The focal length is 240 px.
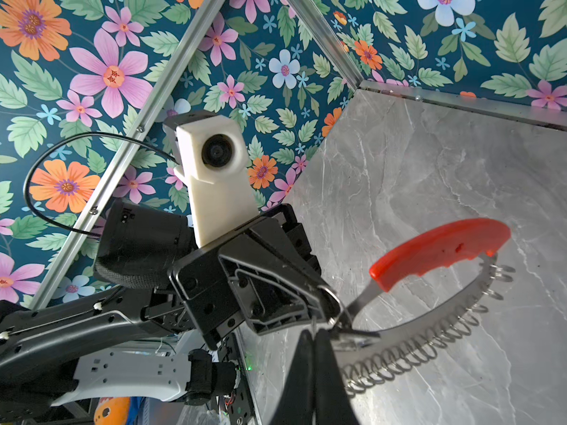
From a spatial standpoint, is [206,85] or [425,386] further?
[206,85]

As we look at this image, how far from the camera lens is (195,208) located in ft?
0.560

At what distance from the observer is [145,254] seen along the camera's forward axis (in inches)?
8.52

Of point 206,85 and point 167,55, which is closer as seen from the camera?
point 167,55

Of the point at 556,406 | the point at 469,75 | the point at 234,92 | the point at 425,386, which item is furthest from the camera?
the point at 234,92

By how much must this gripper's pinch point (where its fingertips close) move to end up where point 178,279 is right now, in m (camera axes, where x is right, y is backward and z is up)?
(-0.074, -0.061, 0.009)

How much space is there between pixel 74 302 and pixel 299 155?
61.1 centimetres

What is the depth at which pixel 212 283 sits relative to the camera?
0.548ft

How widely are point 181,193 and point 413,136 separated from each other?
602 mm

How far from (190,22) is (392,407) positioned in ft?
2.494

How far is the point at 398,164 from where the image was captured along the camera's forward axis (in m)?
0.472

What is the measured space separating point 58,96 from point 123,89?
0.352ft

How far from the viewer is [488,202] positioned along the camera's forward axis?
0.329m

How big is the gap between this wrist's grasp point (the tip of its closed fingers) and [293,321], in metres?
0.051

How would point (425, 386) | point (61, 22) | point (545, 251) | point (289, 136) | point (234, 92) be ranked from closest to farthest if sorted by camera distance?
point (545, 251)
point (425, 386)
point (61, 22)
point (234, 92)
point (289, 136)

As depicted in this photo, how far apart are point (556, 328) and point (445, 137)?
313 millimetres

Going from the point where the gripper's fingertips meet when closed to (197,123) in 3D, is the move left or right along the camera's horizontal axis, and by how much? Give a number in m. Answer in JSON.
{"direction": "left", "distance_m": 0.062}

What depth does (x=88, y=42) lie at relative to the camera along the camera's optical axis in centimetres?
49.4

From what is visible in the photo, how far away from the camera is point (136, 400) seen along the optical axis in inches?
35.32

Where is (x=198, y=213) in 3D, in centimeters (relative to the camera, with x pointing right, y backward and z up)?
(-5.7, -17.3, 0.0)

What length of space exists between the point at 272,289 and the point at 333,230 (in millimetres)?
394

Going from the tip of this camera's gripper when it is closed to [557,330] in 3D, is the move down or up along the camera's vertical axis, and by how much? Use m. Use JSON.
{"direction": "down", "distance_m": 0.080}

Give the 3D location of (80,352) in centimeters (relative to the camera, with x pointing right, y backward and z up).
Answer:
(-22.2, -30.3, -14.6)

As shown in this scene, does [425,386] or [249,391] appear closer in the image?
[425,386]

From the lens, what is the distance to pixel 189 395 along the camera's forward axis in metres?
0.521

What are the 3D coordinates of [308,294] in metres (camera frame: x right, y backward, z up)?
(0.014, -0.121, -0.039)

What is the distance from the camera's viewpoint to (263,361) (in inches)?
22.31
